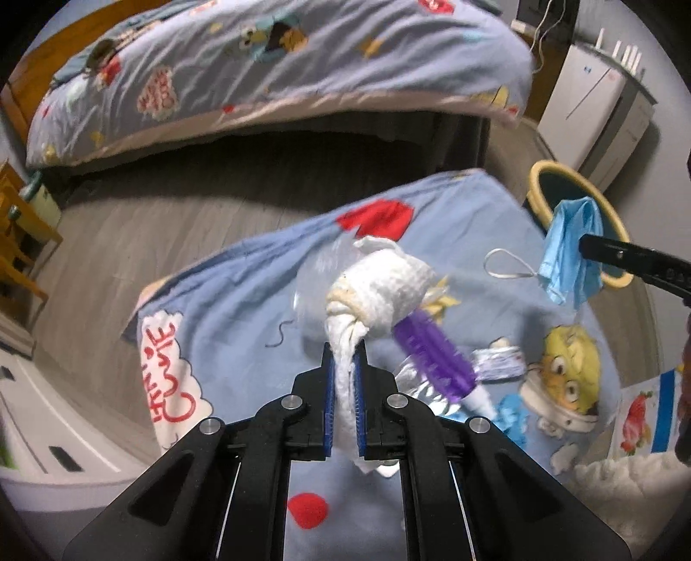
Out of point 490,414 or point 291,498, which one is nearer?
point 291,498

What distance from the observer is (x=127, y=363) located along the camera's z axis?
430mm

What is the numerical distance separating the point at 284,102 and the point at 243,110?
0.101 m

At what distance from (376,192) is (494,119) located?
0.365m

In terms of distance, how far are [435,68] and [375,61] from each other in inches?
4.30

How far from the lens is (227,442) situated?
6.1cm

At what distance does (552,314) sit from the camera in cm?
24.3

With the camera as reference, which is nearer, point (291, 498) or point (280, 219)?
point (291, 498)

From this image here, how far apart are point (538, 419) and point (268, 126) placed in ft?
2.291

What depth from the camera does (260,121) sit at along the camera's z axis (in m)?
0.458

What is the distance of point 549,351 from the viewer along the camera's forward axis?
0.740ft

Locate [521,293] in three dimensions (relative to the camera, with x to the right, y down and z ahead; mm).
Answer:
(201, 10, 256)

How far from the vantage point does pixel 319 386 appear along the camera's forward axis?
0.280 feet

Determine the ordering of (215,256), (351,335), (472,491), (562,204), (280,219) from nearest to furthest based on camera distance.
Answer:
(472,491)
(351,335)
(562,204)
(215,256)
(280,219)

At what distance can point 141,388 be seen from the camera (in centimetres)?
41.2

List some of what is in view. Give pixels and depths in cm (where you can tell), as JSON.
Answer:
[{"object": "clear plastic bag", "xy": [319, 276]}, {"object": "twisted white paper towel", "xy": [380, 289], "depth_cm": 12.4}, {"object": "purple bottle", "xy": [432, 350], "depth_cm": 21.0}, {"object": "blue cartoon blanket", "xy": [242, 302], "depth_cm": 23.9}]

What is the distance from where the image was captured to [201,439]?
0.055 m

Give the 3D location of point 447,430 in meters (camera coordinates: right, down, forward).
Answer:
(0.031, 0.044, 0.068)
